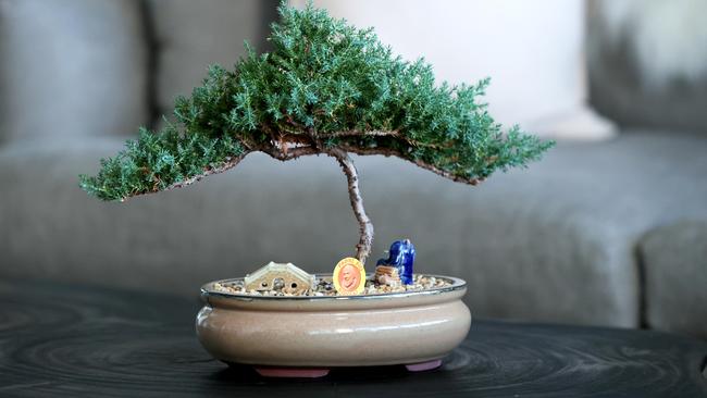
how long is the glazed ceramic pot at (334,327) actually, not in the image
Around 20.0 cm long.
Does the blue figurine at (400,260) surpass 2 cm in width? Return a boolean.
True
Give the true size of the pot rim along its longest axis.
Looks like 20.3 cm.
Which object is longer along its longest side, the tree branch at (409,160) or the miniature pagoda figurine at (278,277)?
The tree branch, by longest dimension.
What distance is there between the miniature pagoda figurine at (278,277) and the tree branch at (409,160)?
Looks like 14.0 cm.
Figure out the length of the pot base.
Somewhere around 15.6 cm.
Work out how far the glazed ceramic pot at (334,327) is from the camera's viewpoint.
The depth is 115.6 cm.
